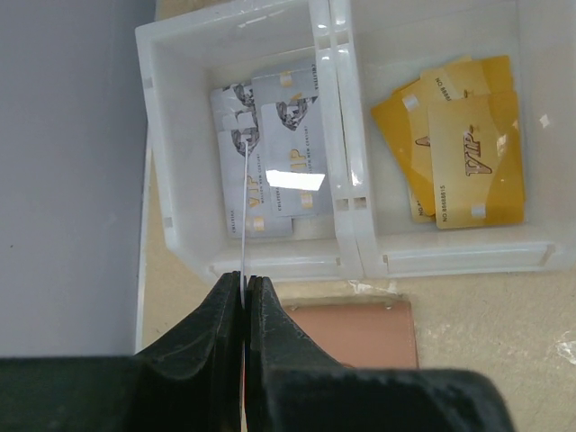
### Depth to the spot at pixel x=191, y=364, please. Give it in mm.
Around 65 millimeters.

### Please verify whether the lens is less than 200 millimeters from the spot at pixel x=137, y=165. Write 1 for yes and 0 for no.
0

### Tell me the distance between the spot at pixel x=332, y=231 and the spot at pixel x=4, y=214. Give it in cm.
Close to 22.6 centimeters.

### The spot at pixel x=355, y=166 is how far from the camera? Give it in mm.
214 millimeters, roughly.

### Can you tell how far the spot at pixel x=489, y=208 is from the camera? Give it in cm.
Roughly 26.5 centimeters from the viewpoint.

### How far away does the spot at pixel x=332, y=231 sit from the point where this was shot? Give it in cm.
Depth: 29.7 centimeters.

